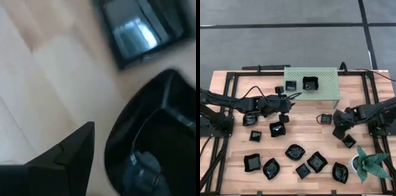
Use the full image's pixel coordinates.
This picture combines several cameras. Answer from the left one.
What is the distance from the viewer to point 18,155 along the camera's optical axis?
15.3cm

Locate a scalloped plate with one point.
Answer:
(172, 130)

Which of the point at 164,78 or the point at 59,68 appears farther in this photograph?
the point at 59,68

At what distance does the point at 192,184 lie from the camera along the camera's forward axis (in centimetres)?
6.3

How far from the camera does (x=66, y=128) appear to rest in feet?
0.475

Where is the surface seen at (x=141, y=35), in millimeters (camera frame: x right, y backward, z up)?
(32, -129, 46)

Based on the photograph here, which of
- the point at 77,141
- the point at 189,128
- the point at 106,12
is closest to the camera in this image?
the point at 77,141

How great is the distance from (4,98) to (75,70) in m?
0.066

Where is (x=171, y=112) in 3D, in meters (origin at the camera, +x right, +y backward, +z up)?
(0.048, -0.112, -0.009)

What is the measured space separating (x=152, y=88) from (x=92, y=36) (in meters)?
0.063

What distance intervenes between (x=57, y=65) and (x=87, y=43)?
0.098 ft

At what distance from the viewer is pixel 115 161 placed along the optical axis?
11.7 centimetres

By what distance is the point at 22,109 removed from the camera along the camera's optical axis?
0.150 metres

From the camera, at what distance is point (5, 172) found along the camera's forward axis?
0.036 m

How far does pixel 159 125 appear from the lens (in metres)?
0.106

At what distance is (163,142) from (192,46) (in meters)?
0.081

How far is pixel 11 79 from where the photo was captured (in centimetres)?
15.1

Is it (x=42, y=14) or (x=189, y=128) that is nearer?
(x=189, y=128)
